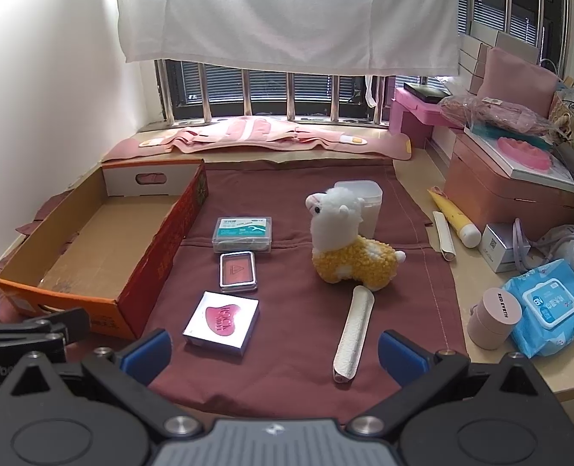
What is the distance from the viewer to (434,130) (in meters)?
0.748

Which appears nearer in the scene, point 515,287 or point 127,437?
point 127,437

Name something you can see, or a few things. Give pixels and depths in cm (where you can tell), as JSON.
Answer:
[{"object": "pink heart", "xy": [221, 324], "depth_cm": 32.9}, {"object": "white container", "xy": [365, 200]}, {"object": "nail file", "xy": [353, 332], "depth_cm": 32.3}, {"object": "yellow tube", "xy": [453, 217], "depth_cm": 48.6}, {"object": "plush alpaca", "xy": [344, 242], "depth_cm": 36.2}, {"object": "blue wipes pack", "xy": [549, 306], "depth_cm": 31.0}]

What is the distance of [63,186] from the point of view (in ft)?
2.161

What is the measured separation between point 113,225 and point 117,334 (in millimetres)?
259

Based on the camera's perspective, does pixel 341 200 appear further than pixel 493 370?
Yes

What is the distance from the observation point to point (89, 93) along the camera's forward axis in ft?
2.310

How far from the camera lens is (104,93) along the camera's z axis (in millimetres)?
774

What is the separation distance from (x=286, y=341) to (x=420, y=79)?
2.835 feet

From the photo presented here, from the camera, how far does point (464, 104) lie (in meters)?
0.457

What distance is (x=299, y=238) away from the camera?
0.465 metres

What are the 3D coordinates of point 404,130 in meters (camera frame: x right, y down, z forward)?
(0.311, -0.275, 0.775)

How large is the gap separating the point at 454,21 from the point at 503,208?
59.9 cm

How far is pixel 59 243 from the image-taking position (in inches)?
17.29

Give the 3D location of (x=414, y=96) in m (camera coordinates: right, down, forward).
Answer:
(0.335, -0.365, 0.739)

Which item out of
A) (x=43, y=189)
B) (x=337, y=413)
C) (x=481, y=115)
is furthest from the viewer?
(x=43, y=189)

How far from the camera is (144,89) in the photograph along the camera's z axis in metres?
0.987

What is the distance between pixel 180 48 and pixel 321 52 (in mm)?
389
